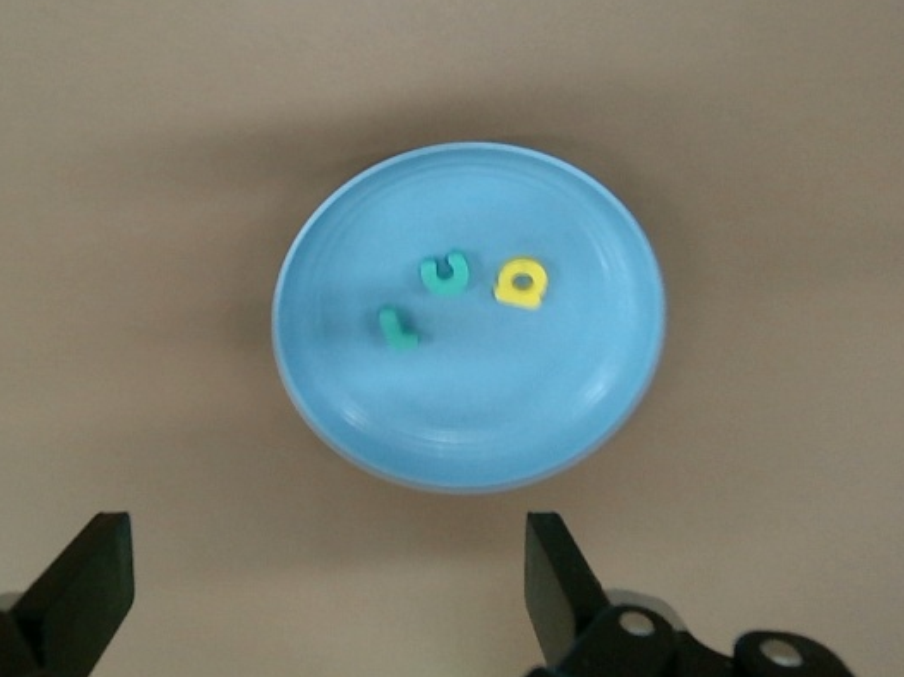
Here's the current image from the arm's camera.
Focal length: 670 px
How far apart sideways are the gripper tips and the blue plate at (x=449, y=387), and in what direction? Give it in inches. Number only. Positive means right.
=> 2.1
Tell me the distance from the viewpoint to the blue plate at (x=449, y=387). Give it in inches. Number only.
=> 14.5
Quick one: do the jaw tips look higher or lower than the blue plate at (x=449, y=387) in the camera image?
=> lower
